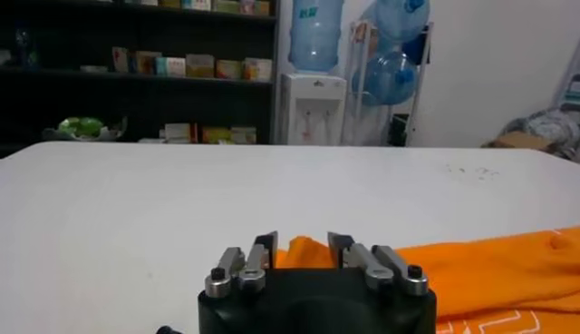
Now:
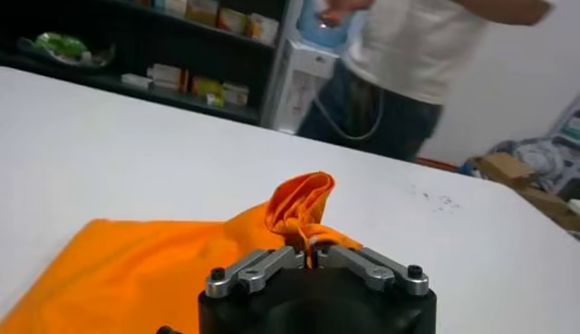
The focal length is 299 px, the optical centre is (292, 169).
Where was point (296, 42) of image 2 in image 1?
[292, 73]
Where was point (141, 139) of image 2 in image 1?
[189, 172]
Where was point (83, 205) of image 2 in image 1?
[163, 230]
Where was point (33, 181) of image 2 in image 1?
[113, 220]
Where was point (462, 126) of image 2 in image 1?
[467, 116]
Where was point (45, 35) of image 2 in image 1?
[66, 121]
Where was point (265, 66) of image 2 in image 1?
[266, 103]
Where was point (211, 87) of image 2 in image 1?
[220, 134]
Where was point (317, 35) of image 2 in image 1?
[310, 63]
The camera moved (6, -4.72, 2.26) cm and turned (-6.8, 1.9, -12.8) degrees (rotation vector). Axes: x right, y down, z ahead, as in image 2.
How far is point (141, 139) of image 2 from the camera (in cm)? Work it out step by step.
Same point in image 1: (189, 172)
Lens distortion: small
Without the rotation = (189, 172) rotated by (6.8, -1.9, 12.8) degrees = (183, 112)
Shift in x = 183 - 141 = 42 px
Pixels from centre = 183 - 292 = -109 px
Depth = (focal length * move right - pixels from centre * move ahead) / shift = (299 * 6 - (-109) * 2.26) / 42 = (1794 - (-246.34)) / 42 = 2040.34 / 42 = 48.6 cm
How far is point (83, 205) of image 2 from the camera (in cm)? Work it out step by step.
Same point in image 1: (163, 230)
Lens distortion: small
Without the rotation = (163, 230) rotated by (6.8, -1.9, 12.8) degrees = (146, 164)
Shift in x = 146 - 83 = 63 px
Pixels from centre = 146 - 292 = -146 px
Depth = (focal length * move right - pixels from centre * move ahead) / shift = (299 * 6 - (-146) * 2.26) / 63 = (1794 - (-329.96)) / 63 = 2123.96 / 63 = 33.7 cm
